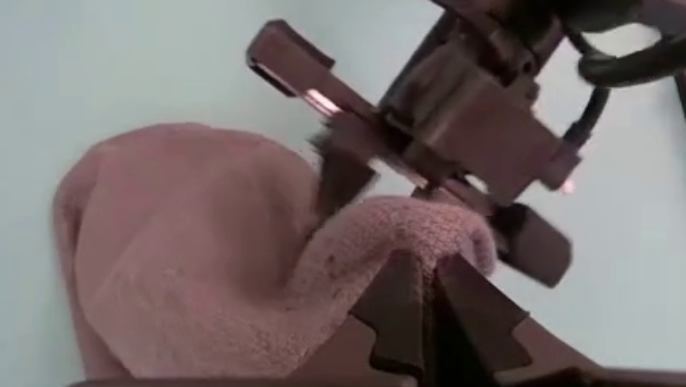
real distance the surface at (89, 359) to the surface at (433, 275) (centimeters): 31
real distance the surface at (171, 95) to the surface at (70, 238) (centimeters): 14
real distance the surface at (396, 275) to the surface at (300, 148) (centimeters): 35
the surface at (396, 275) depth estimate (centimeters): 9
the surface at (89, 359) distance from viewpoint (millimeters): 328
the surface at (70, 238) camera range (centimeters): 35
